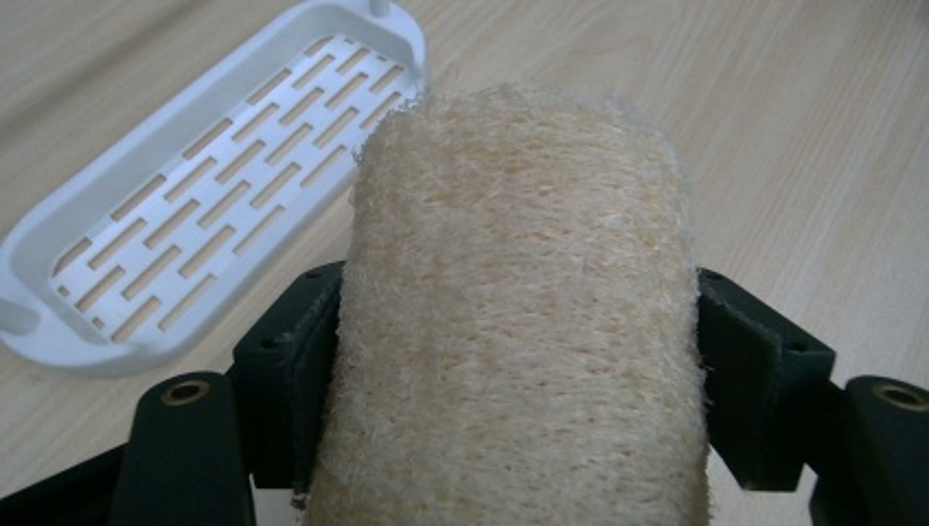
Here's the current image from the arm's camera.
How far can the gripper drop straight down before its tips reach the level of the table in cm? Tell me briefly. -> I'd estimate 3.6 centimeters.
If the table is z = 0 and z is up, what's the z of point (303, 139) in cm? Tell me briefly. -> It's 0.0 centimeters up.
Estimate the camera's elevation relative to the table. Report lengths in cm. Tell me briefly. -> It's 14.3 centimeters up.
